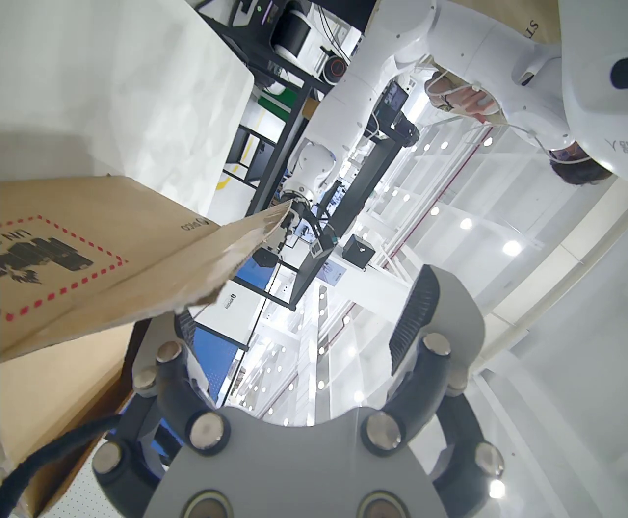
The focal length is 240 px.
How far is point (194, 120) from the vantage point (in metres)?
0.443

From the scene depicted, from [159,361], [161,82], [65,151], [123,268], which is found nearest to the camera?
[159,361]

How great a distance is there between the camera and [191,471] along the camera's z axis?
6.3 cm

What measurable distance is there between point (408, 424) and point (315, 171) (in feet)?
1.627

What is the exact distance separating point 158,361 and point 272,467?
0.052m

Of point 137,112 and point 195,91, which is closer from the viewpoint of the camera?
point 137,112

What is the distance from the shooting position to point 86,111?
24.5 centimetres

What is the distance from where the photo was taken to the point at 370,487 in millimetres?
63

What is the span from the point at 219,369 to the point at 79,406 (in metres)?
2.808

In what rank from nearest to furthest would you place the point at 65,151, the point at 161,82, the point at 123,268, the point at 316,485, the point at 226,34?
the point at 316,485 → the point at 123,268 → the point at 65,151 → the point at 161,82 → the point at 226,34

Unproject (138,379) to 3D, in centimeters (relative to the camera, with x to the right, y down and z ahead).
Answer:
(-5.6, 4.0, 8.2)

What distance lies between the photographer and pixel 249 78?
1.777 ft

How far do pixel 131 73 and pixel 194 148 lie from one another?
23.3cm

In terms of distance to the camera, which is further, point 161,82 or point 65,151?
point 161,82

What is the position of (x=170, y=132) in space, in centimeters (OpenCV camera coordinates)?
(-22.2, -22.8, 39.8)

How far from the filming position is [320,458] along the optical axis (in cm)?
6.6

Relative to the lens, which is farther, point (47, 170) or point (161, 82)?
point (161, 82)

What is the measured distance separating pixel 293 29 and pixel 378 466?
6.154 feet

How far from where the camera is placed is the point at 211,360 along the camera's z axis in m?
2.730

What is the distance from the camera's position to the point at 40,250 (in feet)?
0.543

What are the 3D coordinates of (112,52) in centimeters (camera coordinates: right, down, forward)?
(-20.0, -23.1, 23.1)

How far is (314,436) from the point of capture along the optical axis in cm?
6.9

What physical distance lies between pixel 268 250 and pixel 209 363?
8.637 ft
